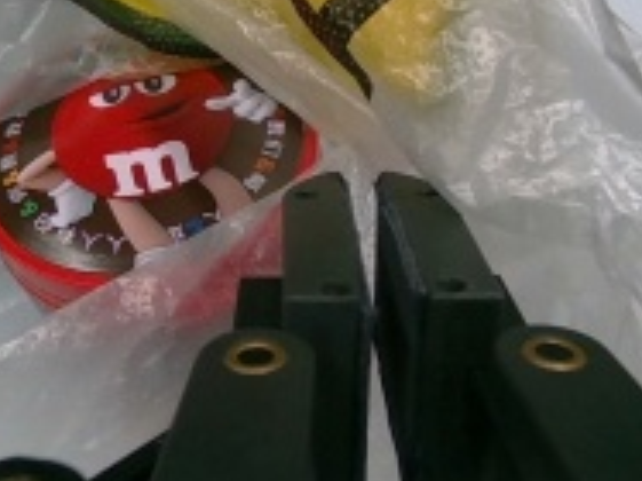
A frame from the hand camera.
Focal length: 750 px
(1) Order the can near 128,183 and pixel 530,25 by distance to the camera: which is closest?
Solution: pixel 530,25
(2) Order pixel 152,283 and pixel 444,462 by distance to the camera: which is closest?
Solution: pixel 444,462
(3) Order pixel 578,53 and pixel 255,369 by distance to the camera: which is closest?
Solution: pixel 255,369
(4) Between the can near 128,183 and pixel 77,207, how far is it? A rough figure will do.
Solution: about 9 mm
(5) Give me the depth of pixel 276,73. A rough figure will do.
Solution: about 125 mm
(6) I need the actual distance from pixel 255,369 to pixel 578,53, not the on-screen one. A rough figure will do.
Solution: about 72 mm
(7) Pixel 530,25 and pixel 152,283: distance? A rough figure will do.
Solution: about 70 mm
